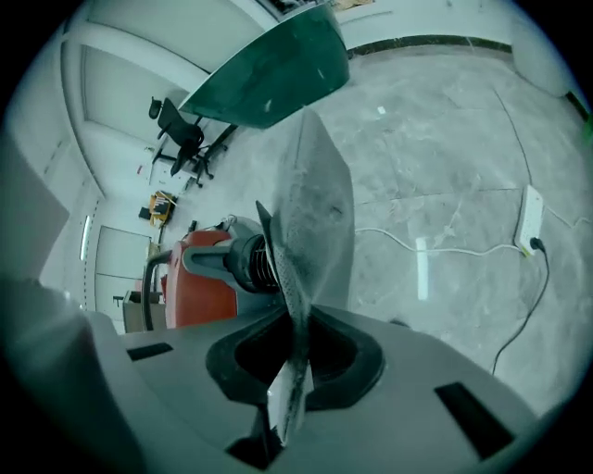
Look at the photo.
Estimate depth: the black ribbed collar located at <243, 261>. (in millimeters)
Approximately 118 millimeters.
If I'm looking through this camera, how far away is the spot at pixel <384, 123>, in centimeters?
About 44.2 centimeters.
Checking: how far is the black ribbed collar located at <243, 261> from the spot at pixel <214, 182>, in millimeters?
I get 1617 millimeters.
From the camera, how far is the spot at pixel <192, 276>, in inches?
Somewhere near 4.6 inches.
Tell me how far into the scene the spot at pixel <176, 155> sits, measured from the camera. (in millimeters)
It's roughly 1415 millimeters from the lens.
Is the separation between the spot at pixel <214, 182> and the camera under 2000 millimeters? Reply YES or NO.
YES
